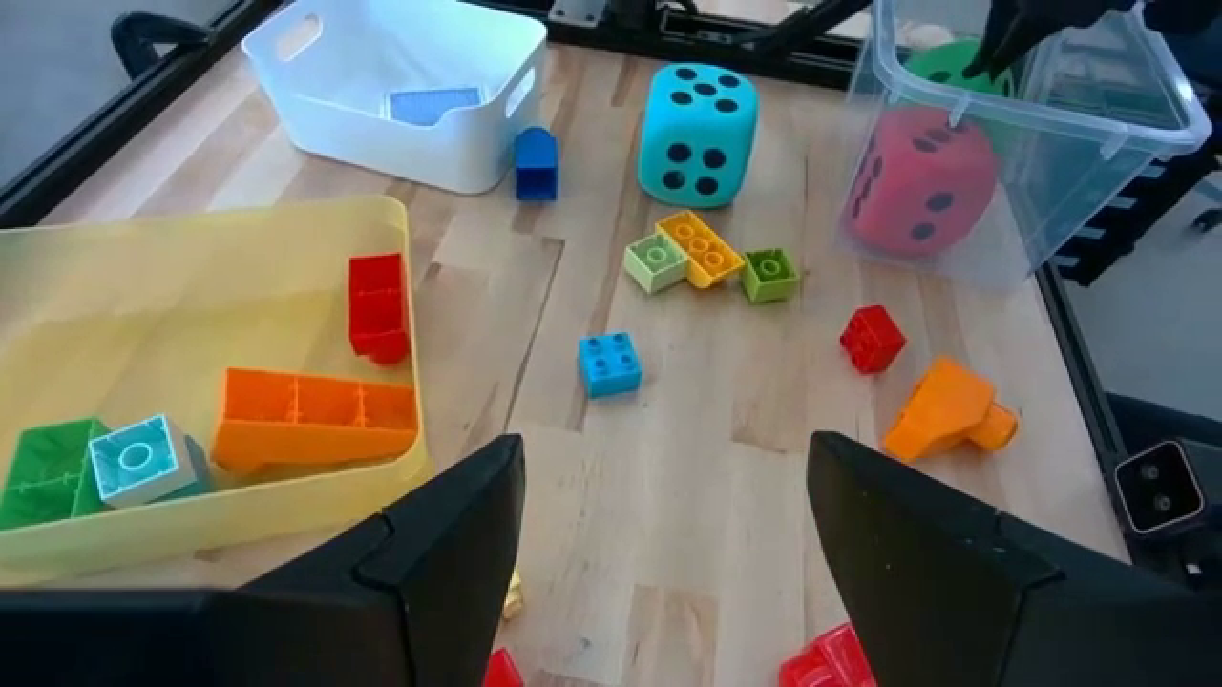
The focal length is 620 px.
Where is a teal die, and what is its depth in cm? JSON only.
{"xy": [701, 107], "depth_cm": 44.0}
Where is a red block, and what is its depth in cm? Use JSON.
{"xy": [871, 340], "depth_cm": 39.3}
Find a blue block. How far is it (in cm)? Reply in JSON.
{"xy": [608, 361], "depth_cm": 37.4}
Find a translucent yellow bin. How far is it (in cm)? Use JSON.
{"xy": [149, 302], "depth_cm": 39.3}
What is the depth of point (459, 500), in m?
0.077
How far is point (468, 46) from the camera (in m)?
0.527
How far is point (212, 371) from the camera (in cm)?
37.0
